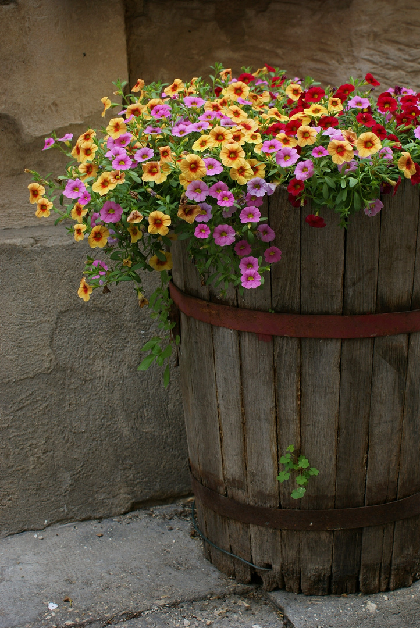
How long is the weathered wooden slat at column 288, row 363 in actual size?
About 484 mm
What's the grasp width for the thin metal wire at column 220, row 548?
About 4 mm
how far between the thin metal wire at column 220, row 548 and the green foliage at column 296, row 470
About 192 mm
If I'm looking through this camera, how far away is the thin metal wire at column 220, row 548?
About 1172 mm
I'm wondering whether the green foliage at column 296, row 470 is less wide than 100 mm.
Yes
